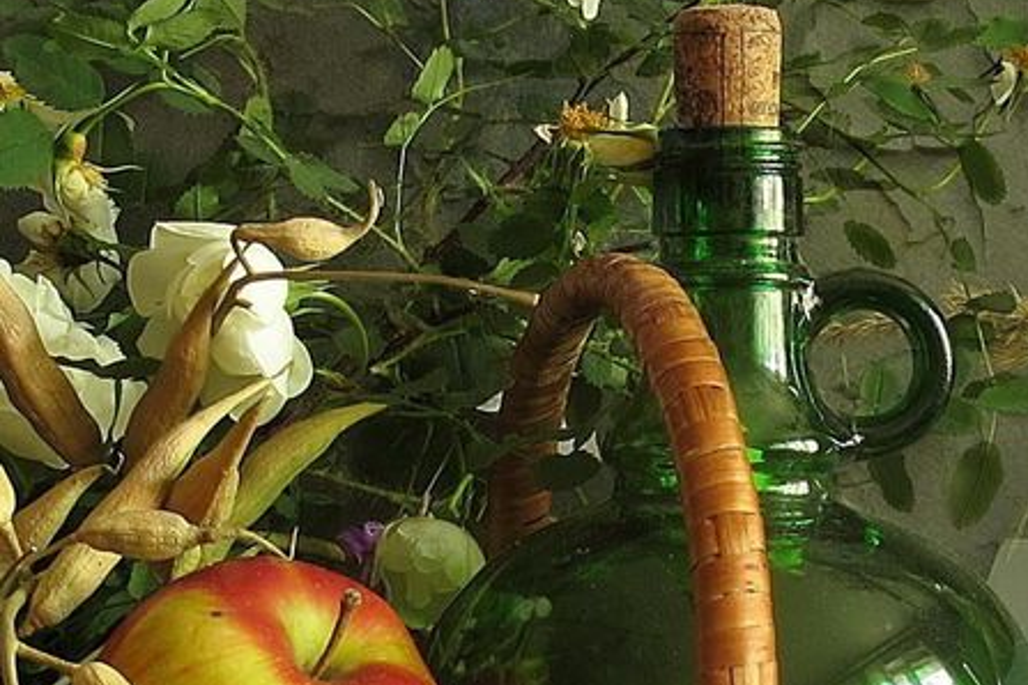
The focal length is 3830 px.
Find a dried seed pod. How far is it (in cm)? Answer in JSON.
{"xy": [178, 373], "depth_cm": 82.8}
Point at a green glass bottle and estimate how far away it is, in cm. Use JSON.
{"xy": [845, 582], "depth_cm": 83.5}
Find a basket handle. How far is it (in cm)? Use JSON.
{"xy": [720, 607], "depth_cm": 76.1}
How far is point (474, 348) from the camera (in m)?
0.984
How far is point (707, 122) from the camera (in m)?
0.842
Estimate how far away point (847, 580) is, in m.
0.836
